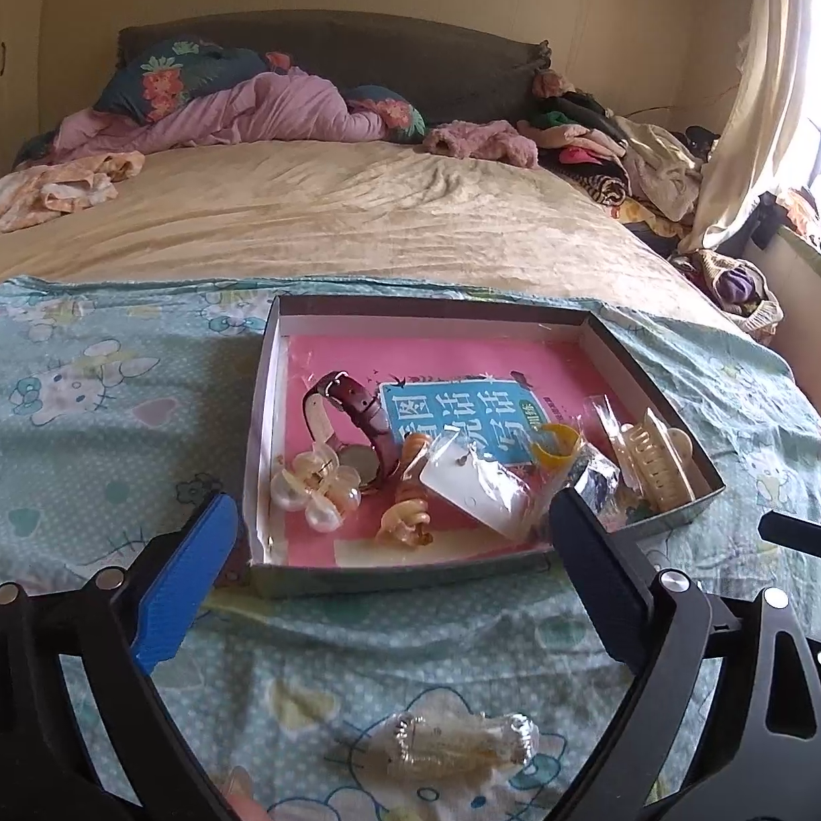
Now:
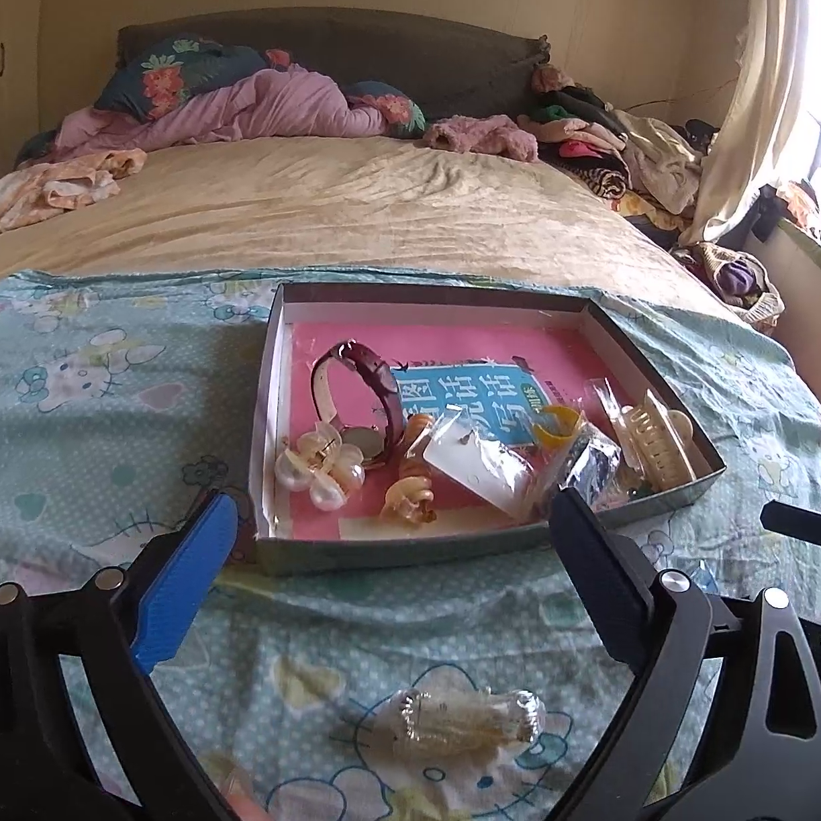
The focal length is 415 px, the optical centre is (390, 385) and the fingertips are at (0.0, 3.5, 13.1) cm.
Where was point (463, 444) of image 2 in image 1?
[460, 465]
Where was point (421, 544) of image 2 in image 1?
[417, 571]
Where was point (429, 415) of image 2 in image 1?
[426, 434]
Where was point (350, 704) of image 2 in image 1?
[345, 726]
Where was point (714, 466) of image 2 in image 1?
[713, 485]
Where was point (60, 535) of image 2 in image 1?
[53, 553]
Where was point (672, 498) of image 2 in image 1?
[671, 518]
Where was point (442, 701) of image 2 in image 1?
[436, 725]
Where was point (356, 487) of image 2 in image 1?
[352, 508]
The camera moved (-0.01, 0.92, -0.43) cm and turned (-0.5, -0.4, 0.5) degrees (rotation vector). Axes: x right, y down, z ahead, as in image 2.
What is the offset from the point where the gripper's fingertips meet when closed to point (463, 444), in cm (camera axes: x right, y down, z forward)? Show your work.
In image 1: (460, 465)
Lens distortion: small
With the camera's turn undone = (460, 465) rotated by (0.5, 0.4, -0.5) degrees = (464, 461)
Parallax in y = 461 − 444 = 17 px
Pixels from centre = 461 − 385 = 76 px
Depth = (focal length × move down − pixels from centre × move ahead) / parallax = (415 × 0.92 − 76 × (-0.43)) / 17 = (381.8 − (-32.68)) / 17 = 414.48 / 17 = 24.4 cm
Right of the camera = (x − centre x) × depth / focal length = (463 − 390) × 24.4 / 415 = 4.3 cm
Down from the camera = (y − centre y) × depth / focal length = (444 − 385) × 24.4 / 415 = 3.5 cm
From the fingertips = (right, down, depth) − fingertips = (4.3, 3.5, 24.4) − (0.0, 3.5, 13.1) = (4.3, 0.0, 11.3) cm
If I closed now, would that point be between the fingertips? no
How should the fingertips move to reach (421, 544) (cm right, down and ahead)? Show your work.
In image 1: (417, 571)
Lens distortion: too large to triangulate
Depth by eye ≈ 17.1 cm
Right of the camera ≈ 1.4 cm
Down from the camera ≈ 6.9 cm
From the fingertips = (right, down, depth) − fingertips = (1.4, 6.9, 17.1) − (0.0, 3.5, 13.1) = (1.4, 3.4, 4.0) cm
If I closed now, would that point be between the fingertips? no
